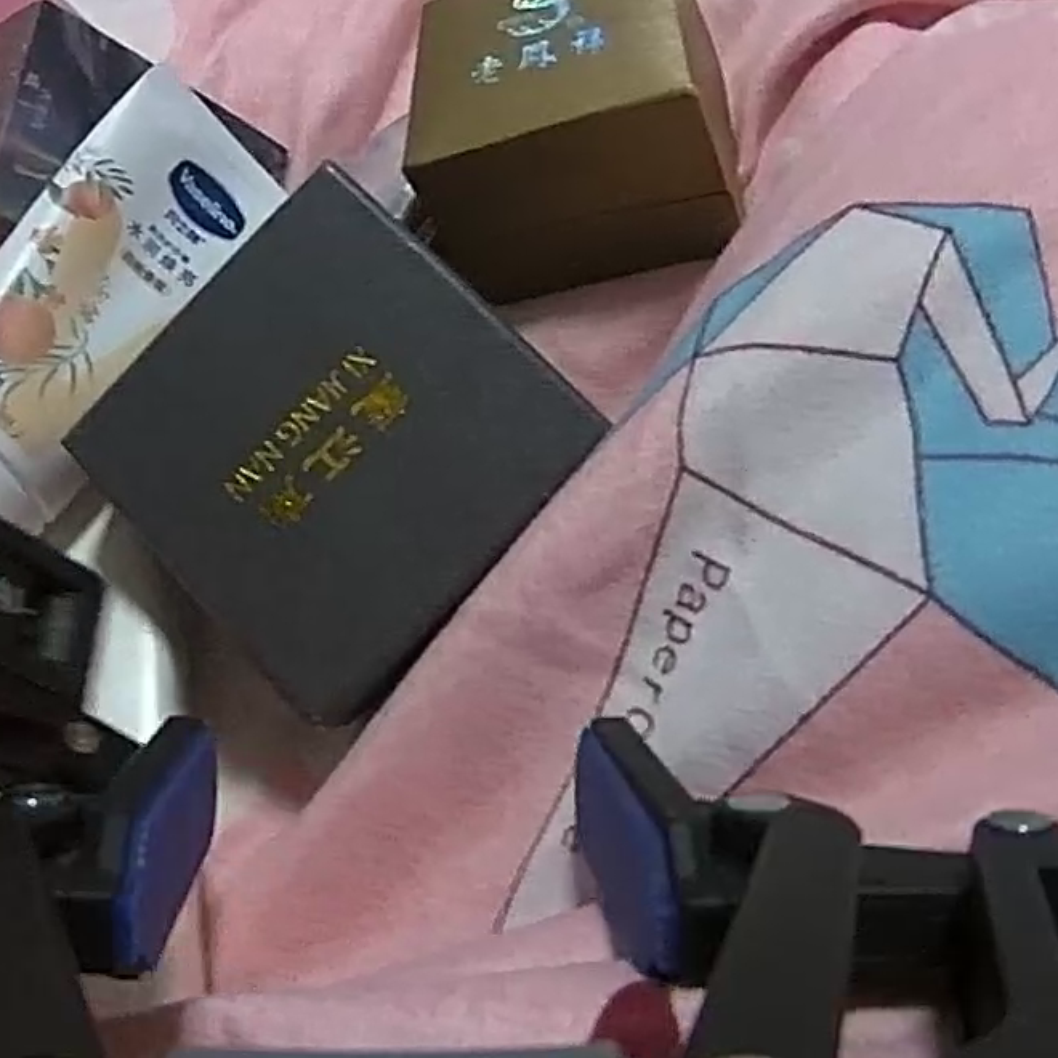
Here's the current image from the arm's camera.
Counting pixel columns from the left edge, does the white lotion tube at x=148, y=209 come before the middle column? yes
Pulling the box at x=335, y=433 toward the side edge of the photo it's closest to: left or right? left
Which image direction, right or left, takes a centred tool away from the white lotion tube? right
